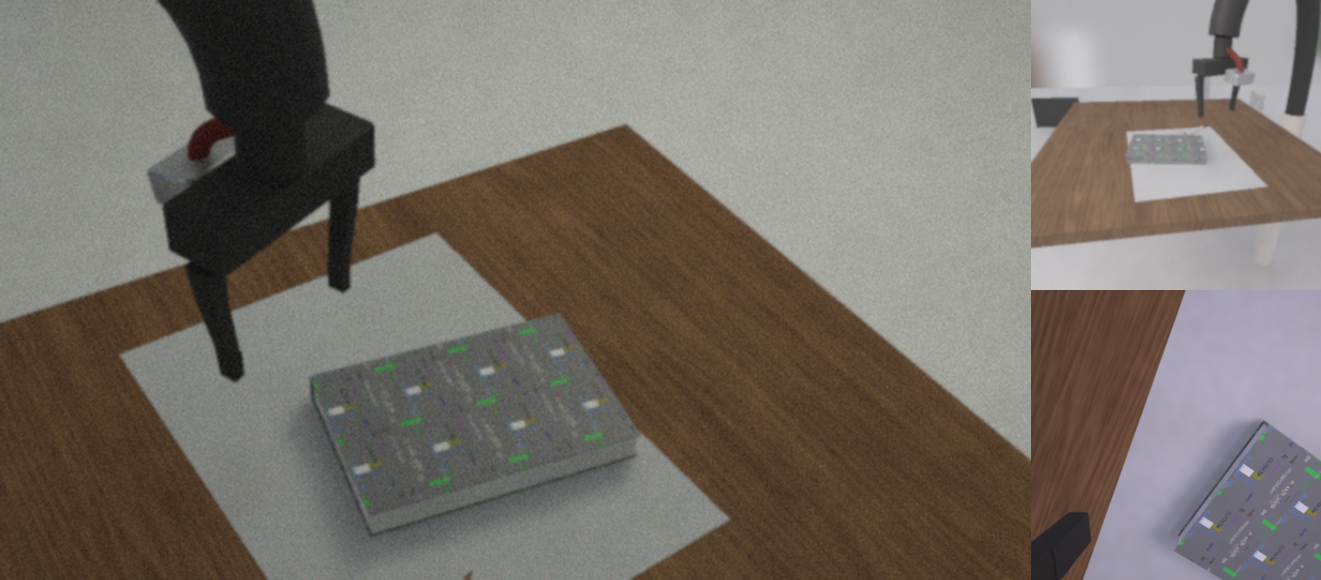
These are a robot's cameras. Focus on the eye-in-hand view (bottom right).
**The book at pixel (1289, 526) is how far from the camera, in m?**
0.190 m

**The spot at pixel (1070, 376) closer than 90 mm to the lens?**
no

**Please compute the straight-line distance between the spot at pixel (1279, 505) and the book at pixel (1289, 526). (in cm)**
2.3 cm

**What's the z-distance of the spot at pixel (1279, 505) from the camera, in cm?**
18.8 cm

